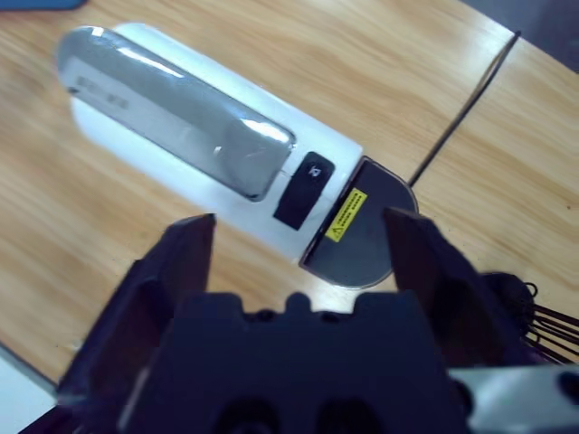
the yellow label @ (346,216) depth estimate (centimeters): 22
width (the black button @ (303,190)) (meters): 0.02
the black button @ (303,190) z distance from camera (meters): 0.17
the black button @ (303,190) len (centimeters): 5
